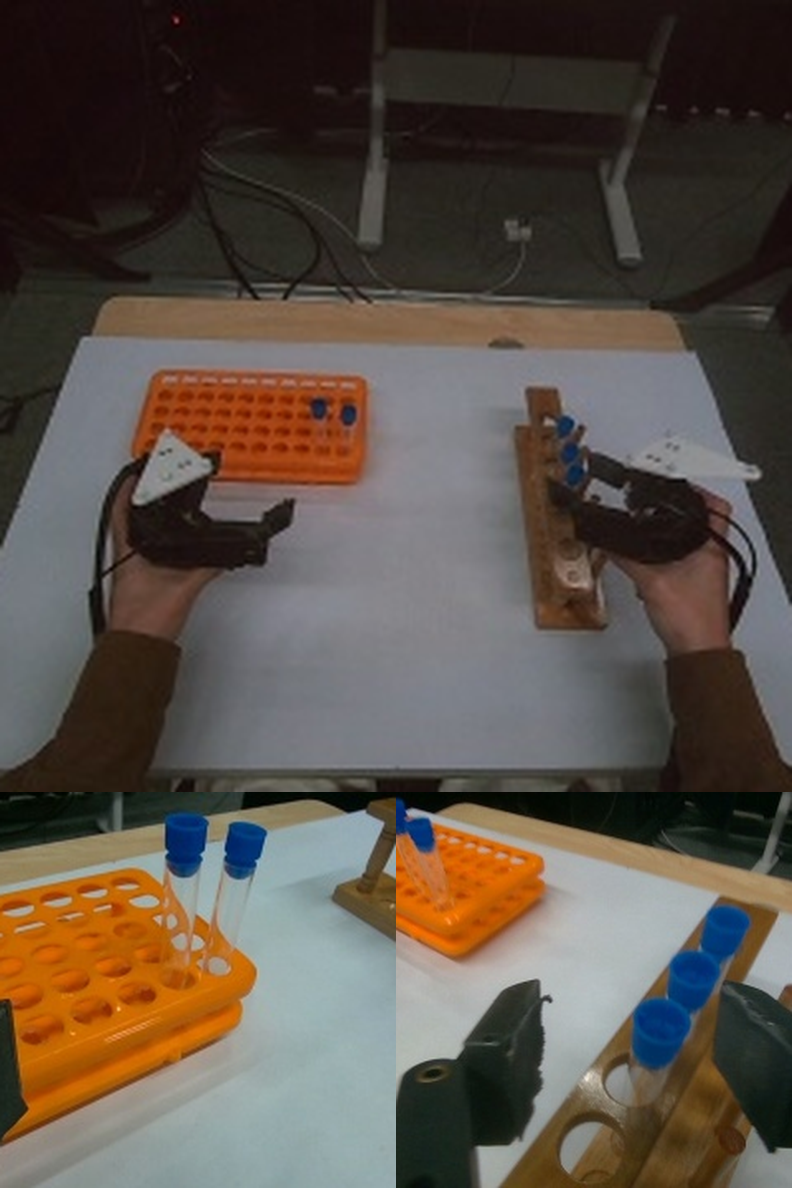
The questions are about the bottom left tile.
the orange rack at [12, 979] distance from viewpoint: 19 cm.
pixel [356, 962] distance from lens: 32 cm.
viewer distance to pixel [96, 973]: 20 cm.
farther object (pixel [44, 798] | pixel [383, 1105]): Pixel [44, 798].
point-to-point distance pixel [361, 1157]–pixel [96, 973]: 15 cm.
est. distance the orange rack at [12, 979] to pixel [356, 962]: 24 cm.
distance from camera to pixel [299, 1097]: 22 cm.
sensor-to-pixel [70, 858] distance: 43 cm.
